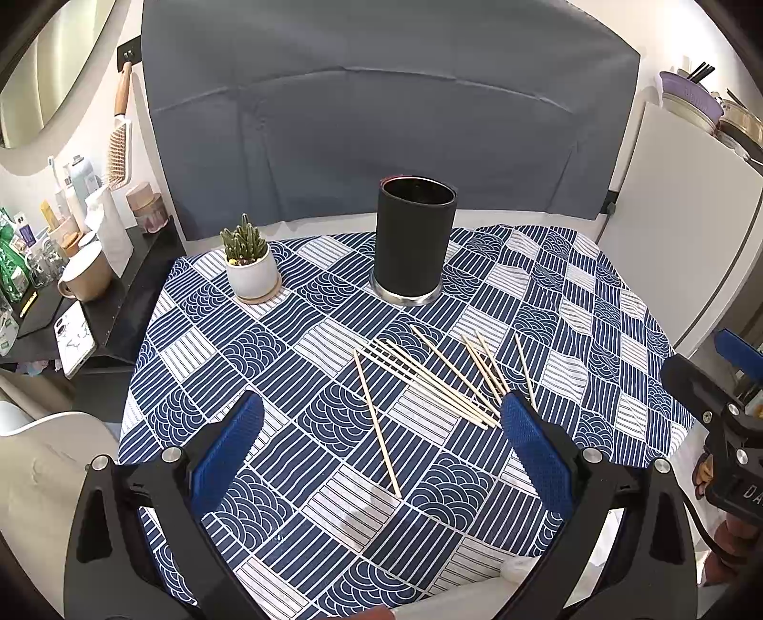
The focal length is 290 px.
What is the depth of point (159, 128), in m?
0.352
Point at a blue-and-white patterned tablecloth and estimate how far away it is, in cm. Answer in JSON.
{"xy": [266, 344], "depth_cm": 37.2}
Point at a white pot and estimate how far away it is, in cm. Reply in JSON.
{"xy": [250, 267], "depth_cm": 37.3}
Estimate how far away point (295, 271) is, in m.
0.478
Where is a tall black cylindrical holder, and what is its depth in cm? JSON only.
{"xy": [413, 239], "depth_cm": 36.3}
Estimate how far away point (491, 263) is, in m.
0.527
